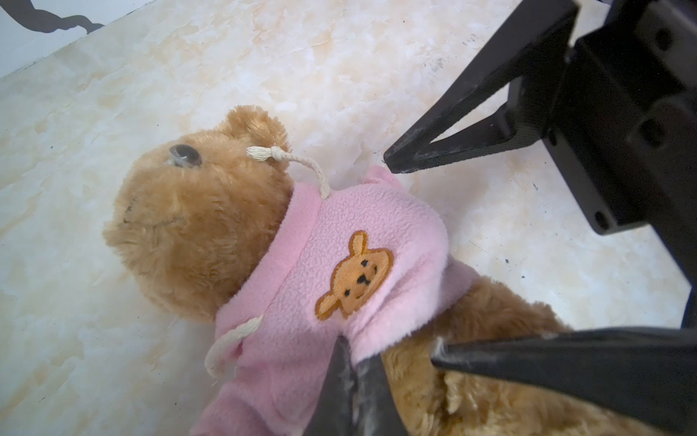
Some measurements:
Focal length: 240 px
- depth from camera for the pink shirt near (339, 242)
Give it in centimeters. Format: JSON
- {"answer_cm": 12}
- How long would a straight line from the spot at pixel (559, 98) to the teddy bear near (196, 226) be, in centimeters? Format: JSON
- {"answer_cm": 17}
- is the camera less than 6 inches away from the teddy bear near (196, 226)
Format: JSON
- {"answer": true}
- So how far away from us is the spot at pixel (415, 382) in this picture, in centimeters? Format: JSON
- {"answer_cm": 9}
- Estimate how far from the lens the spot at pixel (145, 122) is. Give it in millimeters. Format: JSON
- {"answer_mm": 276}
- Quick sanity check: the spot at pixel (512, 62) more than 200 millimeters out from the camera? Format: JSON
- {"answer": false}
